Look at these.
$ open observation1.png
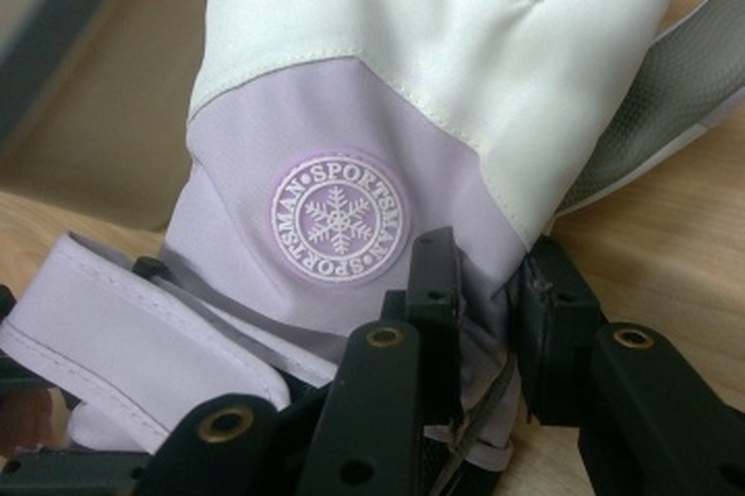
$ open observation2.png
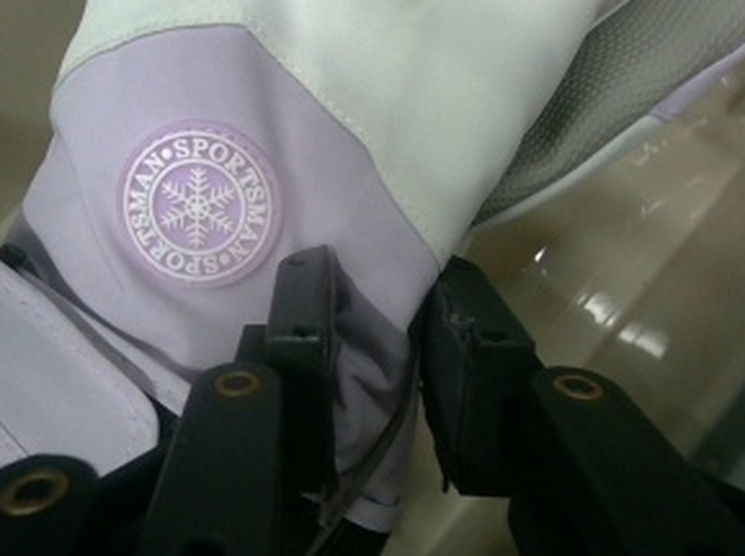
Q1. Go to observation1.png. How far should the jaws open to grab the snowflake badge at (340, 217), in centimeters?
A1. Around 2.6 cm.

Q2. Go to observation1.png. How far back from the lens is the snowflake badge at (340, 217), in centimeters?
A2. Around 8.6 cm.

